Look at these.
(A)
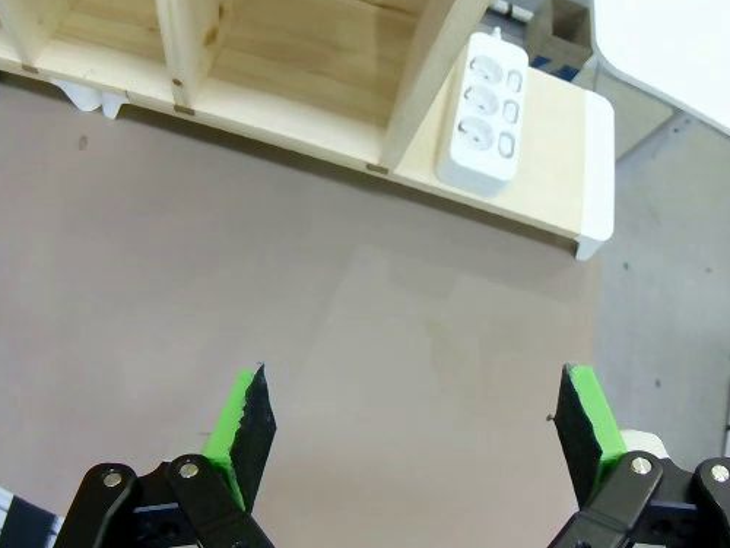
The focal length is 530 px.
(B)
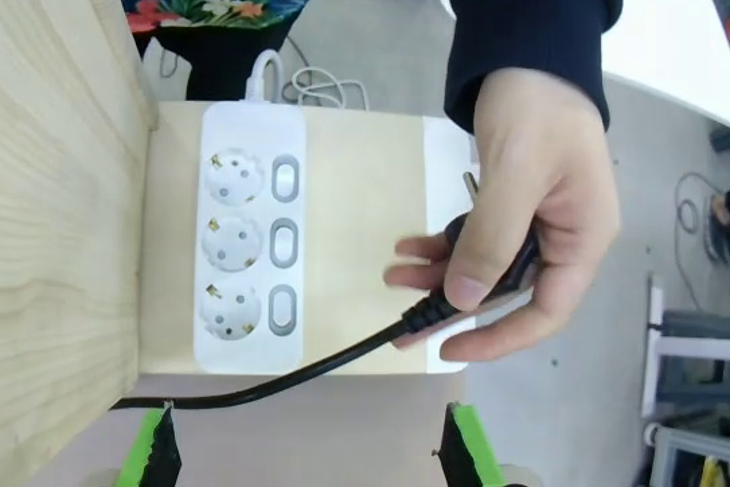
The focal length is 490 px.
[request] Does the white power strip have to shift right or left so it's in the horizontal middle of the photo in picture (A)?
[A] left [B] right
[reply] [A] left
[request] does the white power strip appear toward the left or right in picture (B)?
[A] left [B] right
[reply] [A] left
